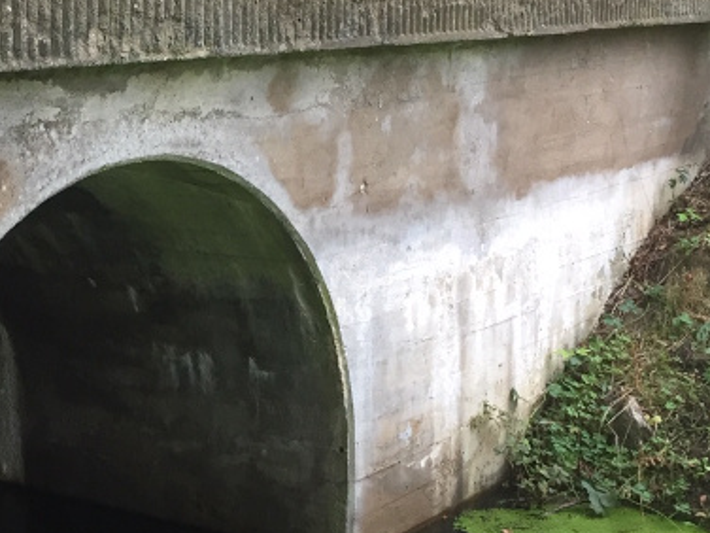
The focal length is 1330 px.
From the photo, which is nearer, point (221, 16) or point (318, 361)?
point (221, 16)

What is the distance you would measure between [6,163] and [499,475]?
4.14m

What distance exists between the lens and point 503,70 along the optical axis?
7.06 metres

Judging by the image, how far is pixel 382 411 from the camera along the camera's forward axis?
6.66 m

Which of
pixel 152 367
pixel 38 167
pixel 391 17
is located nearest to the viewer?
pixel 38 167

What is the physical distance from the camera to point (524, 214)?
7.45m

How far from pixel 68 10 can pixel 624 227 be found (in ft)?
15.8

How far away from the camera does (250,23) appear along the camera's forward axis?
522 centimetres

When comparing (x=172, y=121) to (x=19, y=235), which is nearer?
(x=172, y=121)

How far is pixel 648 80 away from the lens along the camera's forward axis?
27.2 feet

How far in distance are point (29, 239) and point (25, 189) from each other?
253 centimetres

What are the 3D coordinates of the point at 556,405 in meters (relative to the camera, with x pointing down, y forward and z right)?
(0.79, 7.85, 1.13)

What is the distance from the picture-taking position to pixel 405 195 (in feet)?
21.5

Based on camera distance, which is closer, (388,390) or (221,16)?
(221,16)

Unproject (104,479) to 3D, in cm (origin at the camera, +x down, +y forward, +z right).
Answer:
(122, 753, -143)

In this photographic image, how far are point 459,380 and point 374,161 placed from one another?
4.90 ft

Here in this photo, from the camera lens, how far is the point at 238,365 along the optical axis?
22.3 feet

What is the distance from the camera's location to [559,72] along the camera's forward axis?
24.6 ft

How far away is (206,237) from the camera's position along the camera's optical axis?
624 centimetres

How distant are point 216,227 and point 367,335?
36.2 inches

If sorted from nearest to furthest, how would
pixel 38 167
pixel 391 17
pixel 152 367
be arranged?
pixel 38 167
pixel 391 17
pixel 152 367

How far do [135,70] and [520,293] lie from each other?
327 cm

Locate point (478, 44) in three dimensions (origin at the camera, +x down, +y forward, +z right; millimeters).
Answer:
(-1107, 6856, 603)
